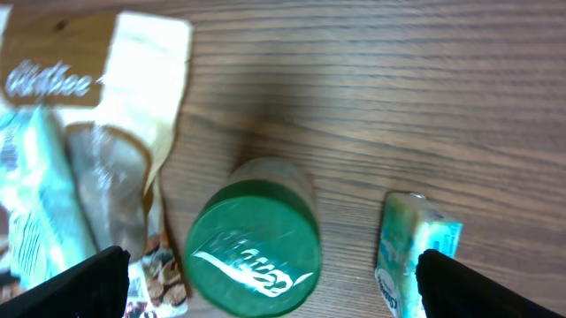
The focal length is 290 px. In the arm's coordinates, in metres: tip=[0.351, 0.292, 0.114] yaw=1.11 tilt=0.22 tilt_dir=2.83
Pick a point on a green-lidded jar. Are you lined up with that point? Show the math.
Green-lidded jar: at (254, 257)
Where the gripper would land: (282, 229)
Offset right in the image ≈ -0.011 m
Offset up in the image ≈ -0.012 m
Image right, in the arm's axes = (cos(yaw), sin(yaw)) = (cos(1.11), sin(1.11)) = (0.445, 0.896)
Image up, in the arm's axes = (-sin(yaw), cos(yaw)) = (-0.896, 0.445)
Move = offset right × image right + offset up × image up = -0.011 × (0.445, 0.896) + (-0.012) × (-0.896, 0.445) = (0.006, -0.015) m
Target = tip + move = (0.351, 0.292) + (0.006, -0.015) = (0.357, 0.277) m
Distance to move = √(0.006² + (-0.015)²) = 0.016 m
Lined up (within 0.02 m)? 0.016 < 0.02, so yes
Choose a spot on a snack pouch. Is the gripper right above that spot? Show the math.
Snack pouch: at (99, 63)
Where the gripper would land: (282, 229)
Offset right in the image ≈ -0.111 m
Offset up in the image ≈ 0.072 m
Image right, in the arm's axes = (cos(yaw), sin(yaw)) = (cos(1.11), sin(1.11)) = (0.445, 0.896)
Image up, in the arm's axes = (-sin(yaw), cos(yaw)) = (-0.896, 0.445)
Move = offset right × image right + offset up × image up = -0.111 × (0.445, 0.896) + 0.072 × (-0.896, 0.445) = (-0.114, -0.067) m
Target = tip + move = (0.351, 0.292) + (-0.114, -0.067) = (0.237, 0.225) m
Distance to move = √((-0.114)² + (-0.067)²) = 0.132 m
Lined up (within 0.02 m)? 0.132 ≥ 0.02, so no
